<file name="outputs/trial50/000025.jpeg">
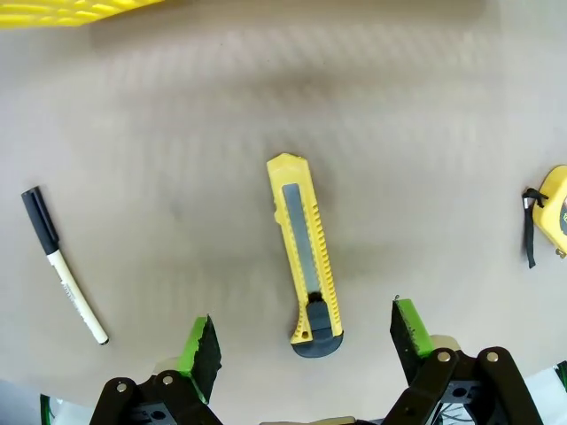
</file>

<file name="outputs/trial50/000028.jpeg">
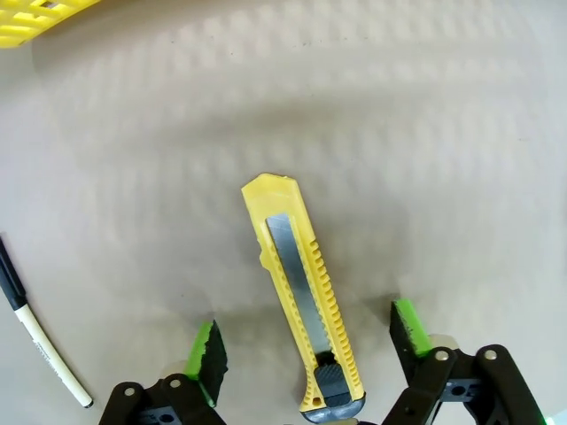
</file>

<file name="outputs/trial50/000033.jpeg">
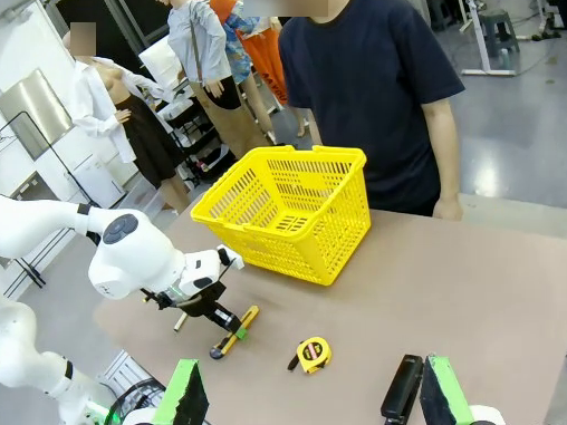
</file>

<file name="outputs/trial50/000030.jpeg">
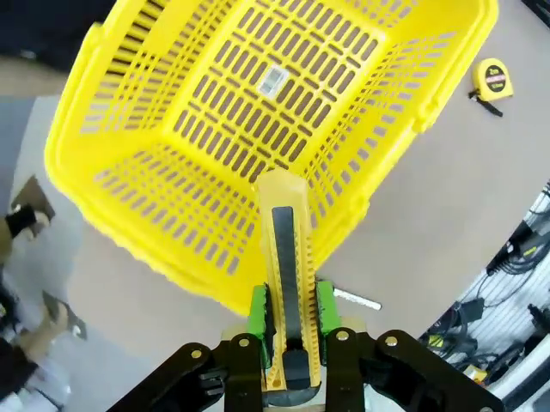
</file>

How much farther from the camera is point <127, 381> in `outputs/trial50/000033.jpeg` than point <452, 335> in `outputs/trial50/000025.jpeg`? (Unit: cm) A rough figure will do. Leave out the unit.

84

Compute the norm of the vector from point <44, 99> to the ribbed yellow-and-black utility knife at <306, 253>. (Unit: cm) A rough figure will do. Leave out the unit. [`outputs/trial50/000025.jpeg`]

21

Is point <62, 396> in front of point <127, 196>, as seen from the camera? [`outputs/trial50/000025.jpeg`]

no

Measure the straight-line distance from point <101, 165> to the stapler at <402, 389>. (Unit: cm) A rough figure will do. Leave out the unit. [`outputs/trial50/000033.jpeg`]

409

